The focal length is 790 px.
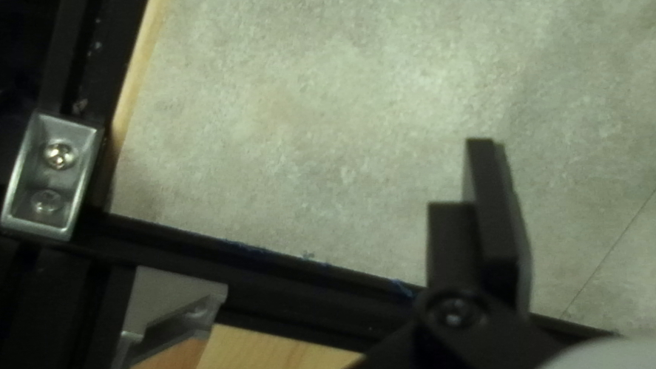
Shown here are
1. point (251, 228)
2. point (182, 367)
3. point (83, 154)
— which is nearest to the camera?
point (83, 154)

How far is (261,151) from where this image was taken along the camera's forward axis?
0.245m

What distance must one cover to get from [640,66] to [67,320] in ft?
0.590

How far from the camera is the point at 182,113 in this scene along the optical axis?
23.5cm

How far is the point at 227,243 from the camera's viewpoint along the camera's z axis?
0.866ft

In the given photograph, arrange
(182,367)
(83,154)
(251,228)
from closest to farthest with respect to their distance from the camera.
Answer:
1. (83,154)
2. (251,228)
3. (182,367)

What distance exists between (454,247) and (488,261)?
0.053 ft

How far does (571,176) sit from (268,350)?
0.128 meters

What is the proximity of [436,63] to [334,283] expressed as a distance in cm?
8.5

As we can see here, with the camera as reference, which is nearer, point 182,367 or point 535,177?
point 535,177

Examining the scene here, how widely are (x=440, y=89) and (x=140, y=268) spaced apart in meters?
0.105

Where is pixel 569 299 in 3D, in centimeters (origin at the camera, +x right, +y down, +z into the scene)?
(9.1, 4.3, 29.1)

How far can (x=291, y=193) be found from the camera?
0.838 ft

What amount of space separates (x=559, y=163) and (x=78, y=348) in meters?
0.154

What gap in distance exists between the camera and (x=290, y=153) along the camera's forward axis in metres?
0.246

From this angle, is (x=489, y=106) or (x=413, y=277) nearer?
(x=489, y=106)

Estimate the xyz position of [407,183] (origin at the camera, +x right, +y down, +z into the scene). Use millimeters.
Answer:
(26, -1, 255)

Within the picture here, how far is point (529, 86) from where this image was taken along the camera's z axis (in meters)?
0.236

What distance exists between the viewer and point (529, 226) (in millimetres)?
269

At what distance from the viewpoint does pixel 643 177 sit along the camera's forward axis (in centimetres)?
25.9

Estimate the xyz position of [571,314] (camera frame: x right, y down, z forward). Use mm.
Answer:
(93, 49, 296)

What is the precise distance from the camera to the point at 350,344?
0.272 m

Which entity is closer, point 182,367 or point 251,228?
point 251,228
